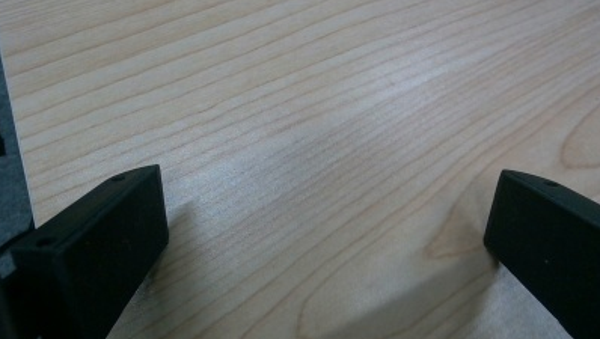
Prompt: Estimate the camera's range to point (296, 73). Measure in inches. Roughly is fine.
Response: 5in

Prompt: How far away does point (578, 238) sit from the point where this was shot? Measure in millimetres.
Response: 62mm

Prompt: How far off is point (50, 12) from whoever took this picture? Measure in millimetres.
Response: 130mm

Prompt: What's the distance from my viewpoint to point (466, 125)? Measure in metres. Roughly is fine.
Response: 0.11m

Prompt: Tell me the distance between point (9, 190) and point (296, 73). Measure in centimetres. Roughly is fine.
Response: 71cm

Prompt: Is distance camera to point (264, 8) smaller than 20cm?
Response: Yes

